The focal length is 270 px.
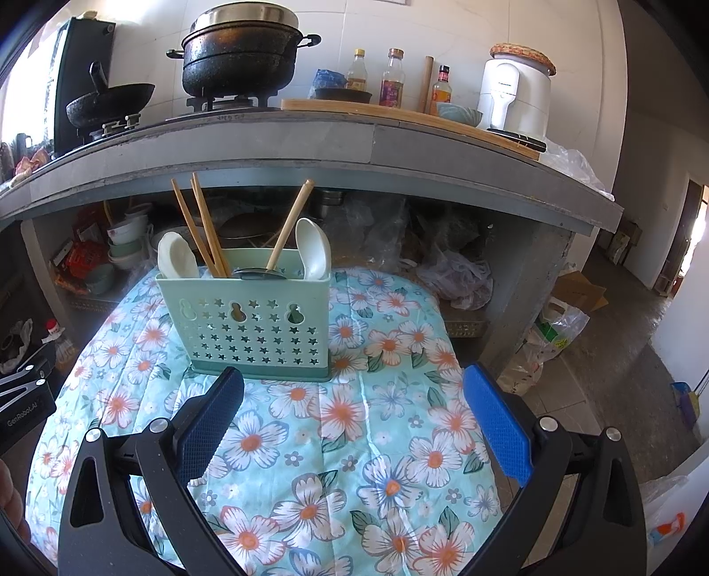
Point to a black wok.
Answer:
(110,102)

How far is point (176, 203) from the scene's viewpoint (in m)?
0.888

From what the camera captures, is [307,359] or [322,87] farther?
[322,87]

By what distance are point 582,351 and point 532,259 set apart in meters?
1.172

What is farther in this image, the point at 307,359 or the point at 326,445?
the point at 307,359

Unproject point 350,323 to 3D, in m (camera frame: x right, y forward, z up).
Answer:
(-0.001, 0.392, -0.044)

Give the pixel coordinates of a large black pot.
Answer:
(241, 57)

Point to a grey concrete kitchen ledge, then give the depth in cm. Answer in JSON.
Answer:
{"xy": [309, 146], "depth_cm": 31.8}

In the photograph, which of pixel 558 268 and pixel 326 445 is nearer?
pixel 326 445

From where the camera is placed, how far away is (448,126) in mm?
322

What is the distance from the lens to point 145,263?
586 mm

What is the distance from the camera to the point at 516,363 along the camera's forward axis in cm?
75.4

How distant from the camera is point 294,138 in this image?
0.311m

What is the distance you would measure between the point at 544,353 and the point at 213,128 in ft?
3.308

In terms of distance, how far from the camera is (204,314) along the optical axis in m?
0.252

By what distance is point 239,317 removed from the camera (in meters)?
0.256

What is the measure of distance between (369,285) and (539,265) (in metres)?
0.397

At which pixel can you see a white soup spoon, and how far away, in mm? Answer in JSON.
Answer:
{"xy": [177, 261], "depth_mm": 263}

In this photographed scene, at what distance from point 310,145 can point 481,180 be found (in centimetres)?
25.1

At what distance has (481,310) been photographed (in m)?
0.667

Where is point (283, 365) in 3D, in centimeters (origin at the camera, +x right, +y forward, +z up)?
(-7.8, 30.1, -8.3)
